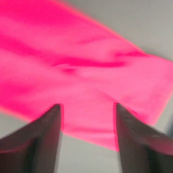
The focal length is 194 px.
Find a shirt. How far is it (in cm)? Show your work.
Position in the image: (49, 63)
Edge pixels: (21, 118), (61, 3)
Size in the image = sqrt((61 - 21)**2 + (118 - 3)**2) = 122 px
Real size ~ 21.4 cm
Distance from the camera = focal length * real size / size in the image = 194 * 21.4 / 122 = 34.0 cm
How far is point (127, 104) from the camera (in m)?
0.365
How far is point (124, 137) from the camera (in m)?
0.108
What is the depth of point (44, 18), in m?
0.308
